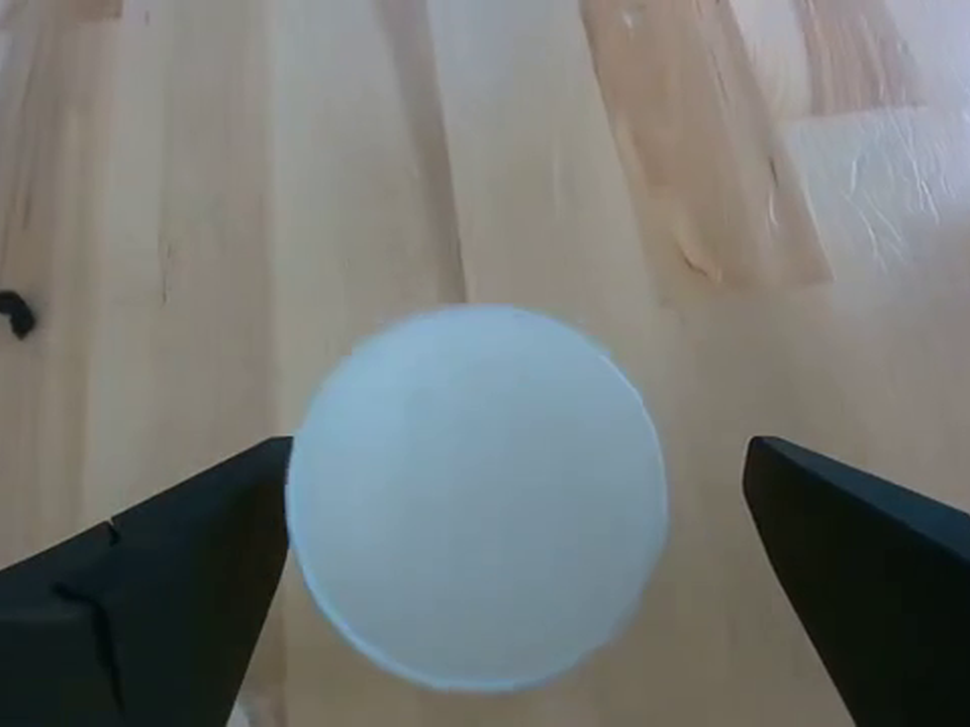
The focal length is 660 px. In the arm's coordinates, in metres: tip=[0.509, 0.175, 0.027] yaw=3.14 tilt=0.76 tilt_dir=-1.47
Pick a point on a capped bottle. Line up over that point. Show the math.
Capped bottle: at (475, 495)
Going straight down, the gripper lands at: (540, 474)
Error right in the image ≈ -0.008 m
Error up in the image ≈ -0.009 m
Image right, in the arm's axes = (cos(yaw), sin(yaw)) = (cos(3.14), sin(3.14)) = (-1.000, 0.002)
Image up, in the arm's axes = (-sin(yaw), cos(yaw)) = (-0.002, -1.000)
Move = error right × image right + error up × image up = -0.008 × (-1.000, 0.002) + (-0.009) × (-0.002, -1.000) = (0.008, 0.009) m
New position = tip + move = (0.509, 0.175) + (0.008, 0.009) = (0.517, 0.184) m
Distance to move = √(0.008² + 0.009²) = 0.012 m
Lined up before the move (within 0.02 m)? 0.012 < 0.02, so yes
